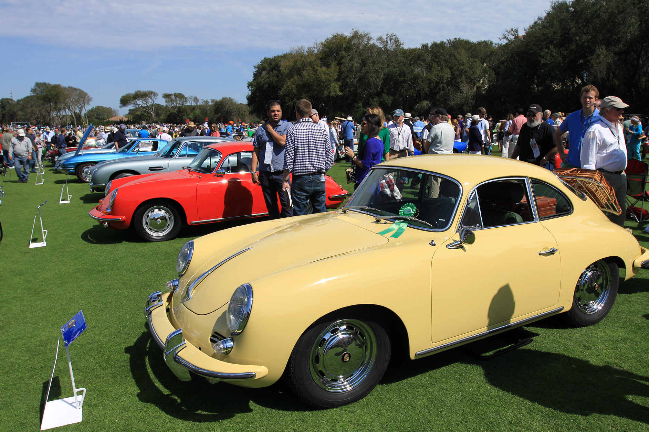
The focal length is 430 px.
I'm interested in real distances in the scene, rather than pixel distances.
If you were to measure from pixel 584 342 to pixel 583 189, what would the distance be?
1.76m

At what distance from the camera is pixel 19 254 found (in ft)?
21.5

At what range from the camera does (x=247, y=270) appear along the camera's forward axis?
114 inches

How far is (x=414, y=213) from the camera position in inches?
132

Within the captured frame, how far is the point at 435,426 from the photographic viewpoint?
2.57 metres

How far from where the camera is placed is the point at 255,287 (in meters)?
2.50

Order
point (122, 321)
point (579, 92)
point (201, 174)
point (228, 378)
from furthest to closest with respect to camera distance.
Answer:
point (579, 92) > point (201, 174) > point (122, 321) > point (228, 378)

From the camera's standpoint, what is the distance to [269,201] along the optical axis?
6.39 meters

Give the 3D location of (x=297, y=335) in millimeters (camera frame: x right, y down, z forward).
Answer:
(-156, 690, 2446)

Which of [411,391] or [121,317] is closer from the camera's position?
[411,391]

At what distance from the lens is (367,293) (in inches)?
102

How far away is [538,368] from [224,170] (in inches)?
222

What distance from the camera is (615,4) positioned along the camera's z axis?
28.7 m

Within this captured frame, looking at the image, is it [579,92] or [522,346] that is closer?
[522,346]

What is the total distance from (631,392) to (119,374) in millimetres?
3625

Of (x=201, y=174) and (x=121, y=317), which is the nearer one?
(x=121, y=317)

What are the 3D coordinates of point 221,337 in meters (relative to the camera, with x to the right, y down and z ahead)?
(-0.62, 0.74, 2.57)

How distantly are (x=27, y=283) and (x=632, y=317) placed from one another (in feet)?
21.8

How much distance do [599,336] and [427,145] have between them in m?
4.62

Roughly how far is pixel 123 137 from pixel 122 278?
1266 cm

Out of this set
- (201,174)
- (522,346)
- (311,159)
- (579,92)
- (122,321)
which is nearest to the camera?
(522,346)

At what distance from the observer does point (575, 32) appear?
30644 millimetres

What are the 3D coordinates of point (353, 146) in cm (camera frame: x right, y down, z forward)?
(115, -277, 1695)
